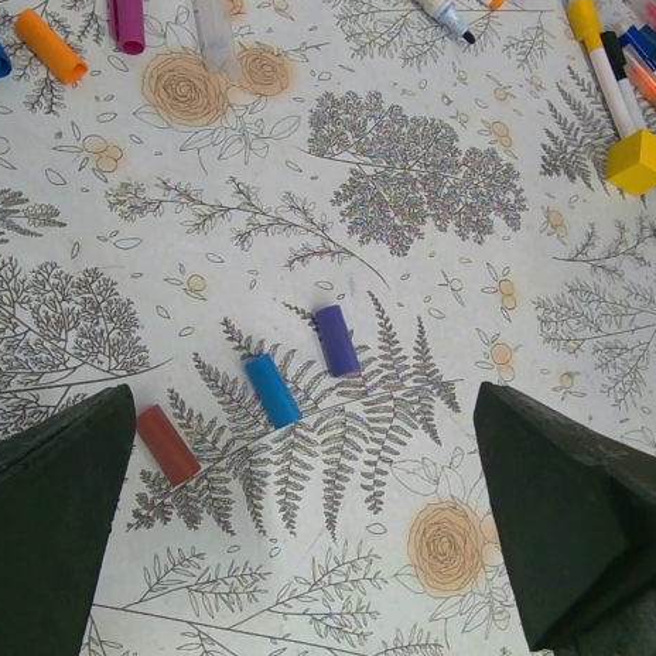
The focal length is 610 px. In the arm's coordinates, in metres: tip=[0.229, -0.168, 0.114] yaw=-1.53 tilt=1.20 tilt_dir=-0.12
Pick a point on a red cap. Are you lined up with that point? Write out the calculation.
Red cap: pixel (161, 437)
Spot straight below the gripper: (206, 441)
Offset right in the image ≈ -0.018 m
Offset up in the image ≈ 0.000 m
Image right, in the arm's axes = (cos(yaw), sin(yaw)) = (cos(-1.53), sin(-1.53)) = (0.041, -0.999)
Image up, in the arm's axes = (-sin(yaw), cos(yaw)) = (0.999, 0.041)
Move = offset right × image right + offset up × image up = -0.018 × (0.041, -0.999) + 0.000 × (0.999, 0.041) = (-0.001, 0.018) m
New position = tip + move = (0.229, -0.168) + (-0.001, 0.018) = (0.228, -0.150) m
Distance to move = √((-0.001)² + 0.018²) = 0.018 m
Lined up (within 0.02 m)? 0.018 < 0.02, so yes
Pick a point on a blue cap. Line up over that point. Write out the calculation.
Blue cap: pixel (270, 386)
Spot straight below the gripper: (206, 441)
Offset right in the image ≈ 0.023 m
Offset up in the image ≈ 0.022 m
Image right, in the arm's axes = (cos(yaw), sin(yaw)) = (cos(-1.53), sin(-1.53)) = (0.041, -0.999)
Image up, in the arm's axes = (-sin(yaw), cos(yaw)) = (0.999, 0.041)
Move = offset right × image right + offset up × image up = 0.023 × (0.041, -0.999) + 0.022 × (0.999, 0.041) = (0.023, -0.022) m
New position = tip + move = (0.229, -0.168) + (0.023, -0.022) = (0.252, -0.190) m
Distance to move = √(0.023² + (-0.022)²) = 0.032 m
Lined up to begin with (within 0.02 m)? 0.032 ≥ 0.02, so no
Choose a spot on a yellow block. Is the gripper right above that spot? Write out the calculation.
Yellow block: pixel (641, 161)
Spot straight below the gripper: (206, 441)
Offset right in the image ≈ 0.238 m
Offset up in the image ≈ 0.166 m
Image right, in the arm's axes = (cos(yaw), sin(yaw)) = (cos(-1.53), sin(-1.53)) = (0.041, -0.999)
Image up, in the arm's axes = (-sin(yaw), cos(yaw)) = (0.999, 0.041)
Move = offset right × image right + offset up × image up = 0.238 × (0.041, -0.999) + 0.166 × (0.999, 0.041) = (0.176, -0.231) m
New position = tip + move = (0.229, -0.168) + (0.176, -0.231) = (0.405, -0.399) m
Distance to move = √(0.176² + (-0.231)²) = 0.290 m
Lined up (within 0.02 m)? 0.290 ≥ 0.02, so no
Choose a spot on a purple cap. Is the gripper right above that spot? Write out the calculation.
Purple cap: pixel (127, 13)
Spot straight below the gripper: (206, 441)
Offset right in the image ≈ -0.049 m
Offset up in the image ≈ 0.181 m
Image right, in the arm's axes = (cos(yaw), sin(yaw)) = (cos(-1.53), sin(-1.53)) = (0.041, -0.999)
Image up, in the arm's axes = (-sin(yaw), cos(yaw)) = (0.999, 0.041)
Move = offset right × image right + offset up × image up = -0.049 × (0.041, -0.999) + 0.181 × (0.999, 0.041) = (0.179, 0.056) m
New position = tip + move = (0.229, -0.168) + (0.179, 0.056) = (0.408, -0.112) m
Distance to move = √(0.179² + 0.056²) = 0.188 m
Lined up (within 0.02 m)? 0.188 ≥ 0.02, so no
